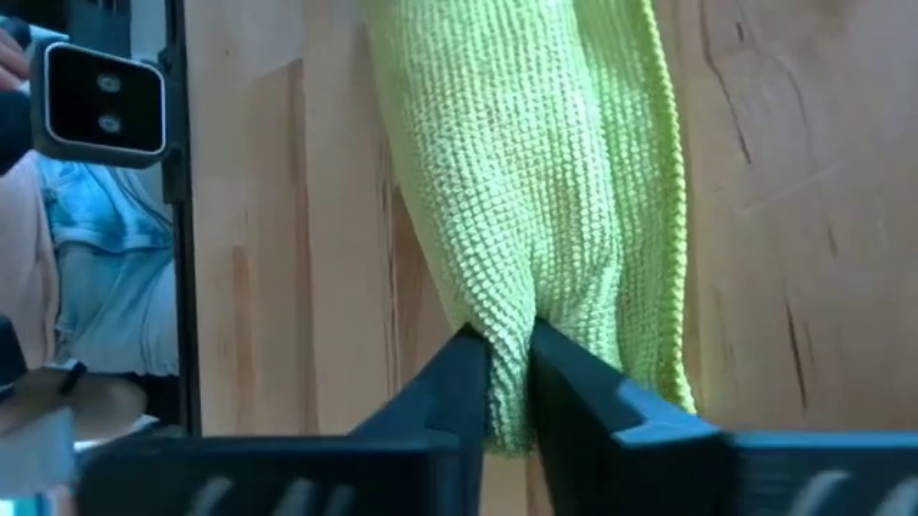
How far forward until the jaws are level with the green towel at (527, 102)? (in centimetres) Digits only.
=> 1.5
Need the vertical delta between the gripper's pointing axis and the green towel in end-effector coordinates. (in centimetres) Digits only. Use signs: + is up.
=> 5.2
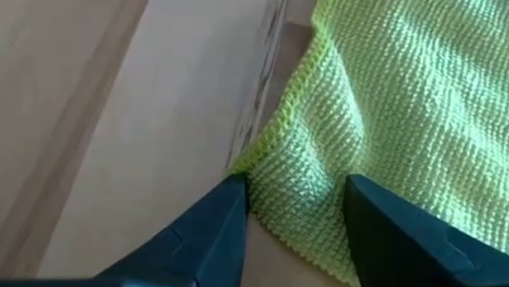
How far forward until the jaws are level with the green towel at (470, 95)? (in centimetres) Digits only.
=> 2.0
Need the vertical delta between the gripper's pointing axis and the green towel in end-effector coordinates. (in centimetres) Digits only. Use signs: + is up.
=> 2.1
